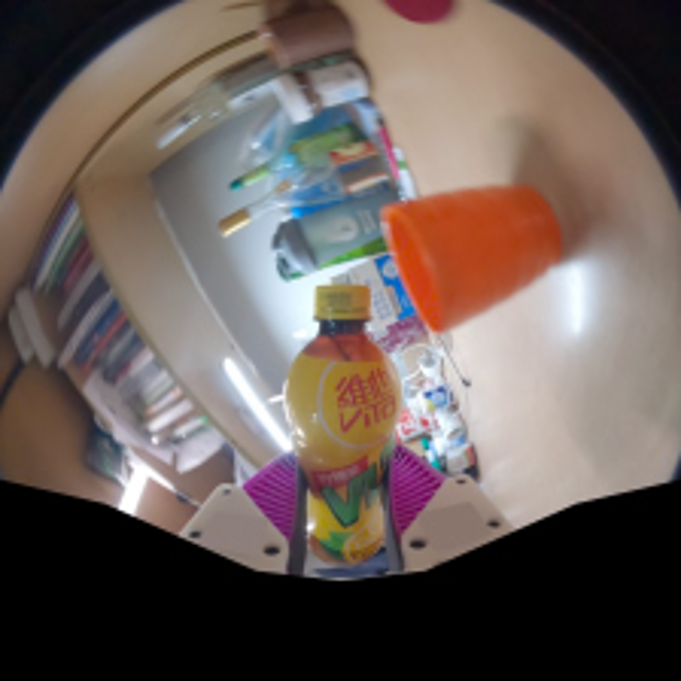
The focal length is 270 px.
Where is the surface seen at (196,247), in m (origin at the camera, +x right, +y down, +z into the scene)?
(-0.410, -0.256, 0.633)

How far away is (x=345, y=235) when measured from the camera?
37.6 cm

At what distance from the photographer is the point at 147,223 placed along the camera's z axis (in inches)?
16.02

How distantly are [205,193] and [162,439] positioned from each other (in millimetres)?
641

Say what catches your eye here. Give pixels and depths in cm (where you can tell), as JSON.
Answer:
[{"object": "smooth orange cap", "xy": [342, 302]}, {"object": "yellow-labelled bottle", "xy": [345, 427], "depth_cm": 10.0}, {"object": "orange cup", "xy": [478, 247], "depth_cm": 10.0}]

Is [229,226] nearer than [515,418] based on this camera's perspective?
No

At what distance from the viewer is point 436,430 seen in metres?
0.67

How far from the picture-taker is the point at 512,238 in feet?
0.33

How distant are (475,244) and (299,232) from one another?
0.32 meters

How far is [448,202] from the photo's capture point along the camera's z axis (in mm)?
105

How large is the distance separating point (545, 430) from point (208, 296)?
81.5 cm

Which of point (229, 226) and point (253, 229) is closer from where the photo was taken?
point (229, 226)

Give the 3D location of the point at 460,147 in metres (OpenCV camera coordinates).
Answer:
(0.096, -0.156, 0.156)

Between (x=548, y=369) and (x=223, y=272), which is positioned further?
(x=223, y=272)

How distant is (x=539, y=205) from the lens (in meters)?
0.10

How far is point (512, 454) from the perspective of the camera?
0.29 m

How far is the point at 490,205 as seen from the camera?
10.2 cm

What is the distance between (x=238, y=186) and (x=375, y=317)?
0.35 metres
